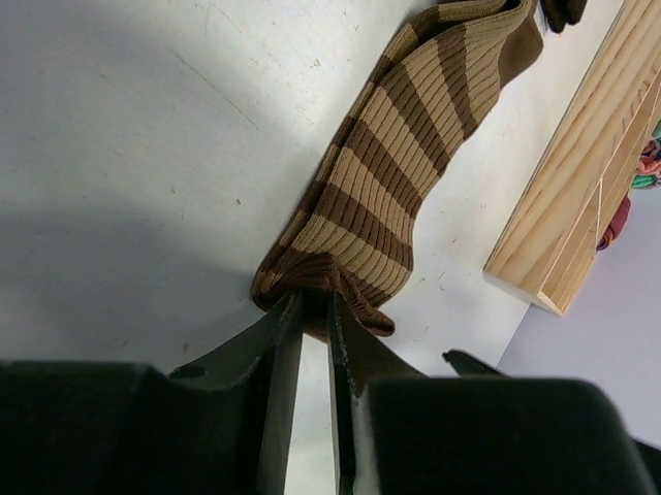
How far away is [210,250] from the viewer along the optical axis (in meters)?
0.12

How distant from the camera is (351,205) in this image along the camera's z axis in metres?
0.15

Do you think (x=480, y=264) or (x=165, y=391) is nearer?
(x=165, y=391)

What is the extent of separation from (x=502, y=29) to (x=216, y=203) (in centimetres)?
13.6

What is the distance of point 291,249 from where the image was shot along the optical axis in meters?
0.14

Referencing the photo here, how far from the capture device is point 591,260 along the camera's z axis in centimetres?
67.4

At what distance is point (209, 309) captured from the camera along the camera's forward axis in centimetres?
13.2

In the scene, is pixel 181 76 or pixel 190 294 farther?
pixel 190 294

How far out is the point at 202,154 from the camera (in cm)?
10.6

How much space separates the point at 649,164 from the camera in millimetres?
536

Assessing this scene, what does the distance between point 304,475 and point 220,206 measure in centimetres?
20.6

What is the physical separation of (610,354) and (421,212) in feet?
2.08

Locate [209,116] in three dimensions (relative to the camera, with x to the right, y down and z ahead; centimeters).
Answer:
(-3.1, -3.4, 10.3)

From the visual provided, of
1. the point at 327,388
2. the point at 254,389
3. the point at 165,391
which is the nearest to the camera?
the point at 165,391

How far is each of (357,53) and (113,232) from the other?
0.307 feet

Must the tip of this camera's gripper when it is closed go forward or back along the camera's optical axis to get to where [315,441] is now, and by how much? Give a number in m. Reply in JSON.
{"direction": "forward", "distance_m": 0.094}

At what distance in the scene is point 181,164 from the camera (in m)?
0.10

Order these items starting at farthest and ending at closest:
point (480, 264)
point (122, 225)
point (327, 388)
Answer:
point (480, 264), point (327, 388), point (122, 225)

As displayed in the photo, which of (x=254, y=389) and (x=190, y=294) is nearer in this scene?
(x=254, y=389)

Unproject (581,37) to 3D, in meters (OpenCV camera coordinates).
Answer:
(0.188, -0.158, 0.297)

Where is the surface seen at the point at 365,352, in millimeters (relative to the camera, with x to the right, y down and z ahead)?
(8, 22, 88)

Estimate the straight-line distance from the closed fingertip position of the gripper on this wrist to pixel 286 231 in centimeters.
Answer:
2.7

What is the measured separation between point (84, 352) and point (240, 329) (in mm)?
53

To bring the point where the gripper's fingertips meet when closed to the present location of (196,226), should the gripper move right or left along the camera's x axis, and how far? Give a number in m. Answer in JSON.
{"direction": "left", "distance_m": 0.032}

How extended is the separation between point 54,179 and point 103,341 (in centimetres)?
4.7

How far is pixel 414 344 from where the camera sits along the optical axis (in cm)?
30.6

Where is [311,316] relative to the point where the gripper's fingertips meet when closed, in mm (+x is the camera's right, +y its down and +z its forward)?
(-1, 7, 3)
